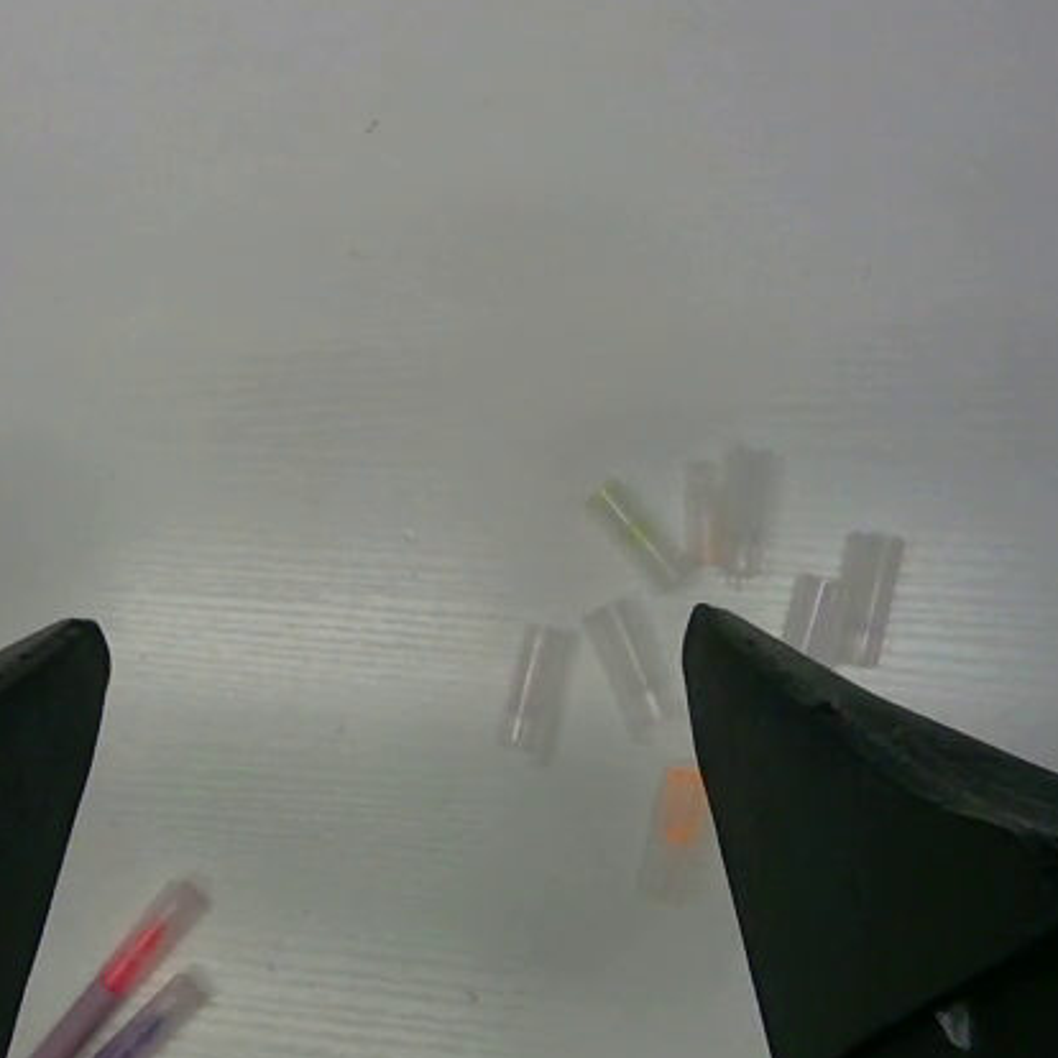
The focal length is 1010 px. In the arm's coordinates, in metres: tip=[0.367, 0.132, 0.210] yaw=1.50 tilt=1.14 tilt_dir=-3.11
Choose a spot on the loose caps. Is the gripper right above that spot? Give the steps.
Loose caps: pixel (635, 655)
Going straight down, the gripper lands at: (542, 708)
Gap right in the image ≈ 0.030 m
Gap up in the image ≈ 0.016 m
Image right, in the arm's axes = (cos(yaw), sin(yaw)) = (cos(1.50), sin(1.50)) = (0.071, 0.997)
Image up, in the arm's axes = (-sin(yaw), cos(yaw)) = (-0.997, 0.071)
Move = gap right * image right + gap up * image up = 0.030 * (0.071, 0.997) + 0.016 * (-0.997, 0.071) = (-0.014, 0.031) m
Goal = tip + move = (0.367, 0.132) + (-0.014, 0.031) = (0.353, 0.163) m
Distance to move = sqrt((-0.014)^2 + 0.031^2) = 0.034 m
Lined up (within 0.02 m)? 0.034 >= 0.02, so no
